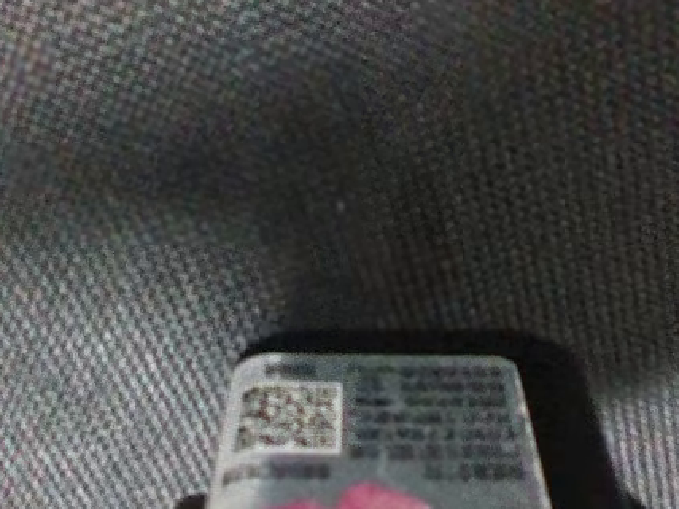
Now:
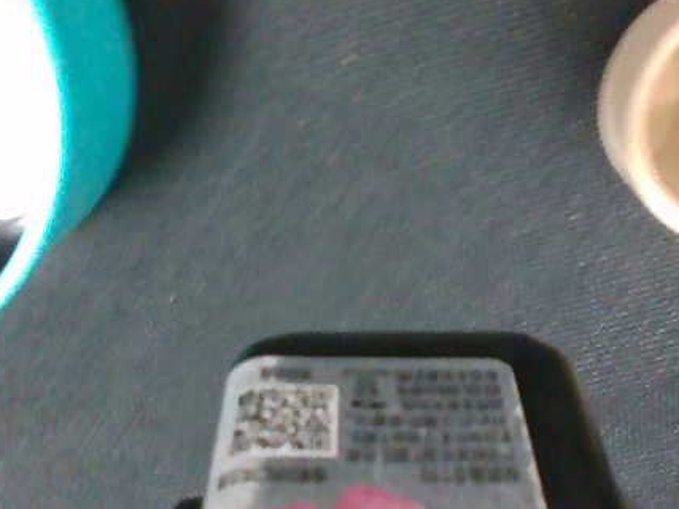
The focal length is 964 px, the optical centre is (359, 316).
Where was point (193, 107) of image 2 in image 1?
out of view
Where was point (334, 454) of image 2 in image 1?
moved
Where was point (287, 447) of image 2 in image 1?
moved
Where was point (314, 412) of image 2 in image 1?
moved
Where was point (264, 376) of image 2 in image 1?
moved
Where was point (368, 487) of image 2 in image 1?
moved
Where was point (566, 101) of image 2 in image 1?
out of view
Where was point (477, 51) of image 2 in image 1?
out of view
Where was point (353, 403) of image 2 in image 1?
moved
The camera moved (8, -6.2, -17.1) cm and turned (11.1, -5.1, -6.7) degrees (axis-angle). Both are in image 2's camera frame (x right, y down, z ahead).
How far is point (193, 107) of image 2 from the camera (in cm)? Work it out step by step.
In image 1: out of view, so can't triangulate
Estimated depth ≈ 24.6 cm
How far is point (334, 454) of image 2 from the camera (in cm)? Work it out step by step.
In image 1: it moved, so can't triangulate
Estimated depth ≈ 9.2 cm
